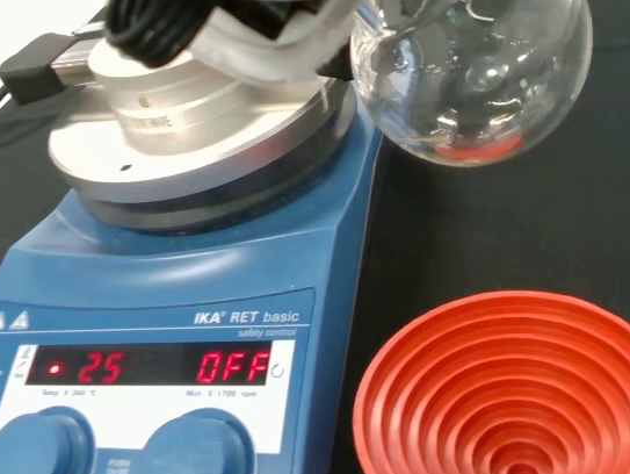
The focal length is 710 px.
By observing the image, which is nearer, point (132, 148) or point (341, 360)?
point (341, 360)

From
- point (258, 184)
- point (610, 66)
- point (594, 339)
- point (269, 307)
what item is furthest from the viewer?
point (610, 66)

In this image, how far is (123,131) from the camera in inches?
12.24

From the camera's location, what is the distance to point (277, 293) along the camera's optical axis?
0.856ft

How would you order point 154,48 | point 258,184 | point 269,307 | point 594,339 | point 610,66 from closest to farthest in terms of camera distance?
point 154,48 → point 594,339 → point 269,307 → point 258,184 → point 610,66

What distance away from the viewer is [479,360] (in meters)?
0.232

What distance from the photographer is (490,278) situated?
1.017 feet

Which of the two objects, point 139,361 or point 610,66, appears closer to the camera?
point 139,361

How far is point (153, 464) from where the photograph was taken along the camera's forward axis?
23.0 cm

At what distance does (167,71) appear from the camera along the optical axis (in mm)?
289

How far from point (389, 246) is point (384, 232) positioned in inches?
0.43

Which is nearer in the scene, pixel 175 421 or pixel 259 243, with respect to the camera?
pixel 175 421

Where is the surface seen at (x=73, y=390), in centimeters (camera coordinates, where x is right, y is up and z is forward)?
(-9.0, -5.8, 27.0)

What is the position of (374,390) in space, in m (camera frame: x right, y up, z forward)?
(0.019, -0.050, 0.230)

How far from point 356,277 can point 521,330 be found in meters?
0.074

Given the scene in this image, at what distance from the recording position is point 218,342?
0.259 metres

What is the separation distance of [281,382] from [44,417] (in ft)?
0.289

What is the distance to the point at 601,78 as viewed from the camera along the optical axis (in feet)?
1.321

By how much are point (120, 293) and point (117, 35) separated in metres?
0.126

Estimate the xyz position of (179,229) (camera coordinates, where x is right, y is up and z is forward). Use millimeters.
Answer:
(-57, 3, 298)

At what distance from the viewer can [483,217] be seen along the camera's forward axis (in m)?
0.341

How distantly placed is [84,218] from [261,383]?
13.9 cm

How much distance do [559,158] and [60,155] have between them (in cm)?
23.9
